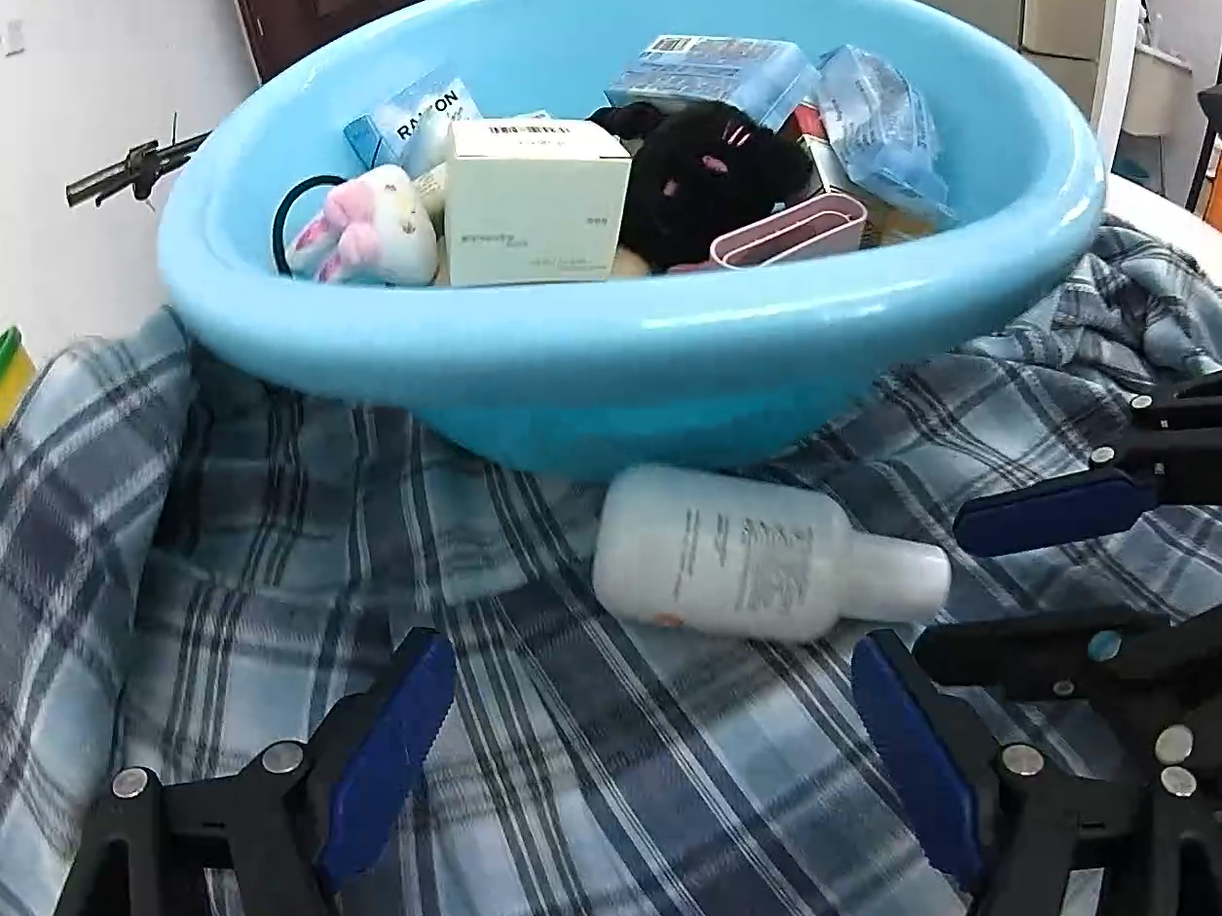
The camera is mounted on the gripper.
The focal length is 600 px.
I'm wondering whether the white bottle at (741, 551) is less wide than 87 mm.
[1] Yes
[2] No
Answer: [1] Yes
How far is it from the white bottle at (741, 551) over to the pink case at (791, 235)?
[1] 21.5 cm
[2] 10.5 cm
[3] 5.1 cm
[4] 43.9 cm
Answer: [2] 10.5 cm
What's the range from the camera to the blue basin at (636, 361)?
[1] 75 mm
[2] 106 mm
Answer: [1] 75 mm
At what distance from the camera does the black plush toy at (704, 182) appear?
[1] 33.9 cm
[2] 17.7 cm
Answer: [2] 17.7 cm
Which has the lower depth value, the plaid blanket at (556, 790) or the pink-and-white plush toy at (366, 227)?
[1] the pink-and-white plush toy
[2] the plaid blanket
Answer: [2] the plaid blanket
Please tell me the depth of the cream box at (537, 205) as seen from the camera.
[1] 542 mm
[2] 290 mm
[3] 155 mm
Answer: [3] 155 mm
